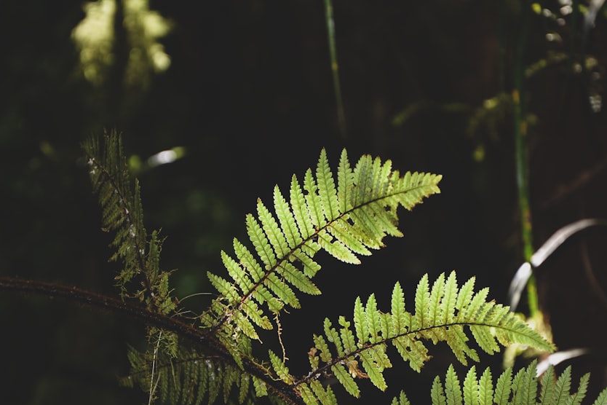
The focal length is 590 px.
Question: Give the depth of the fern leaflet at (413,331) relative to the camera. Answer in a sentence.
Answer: The fern leaflet at (413,331) sits about 12.7 inches away.

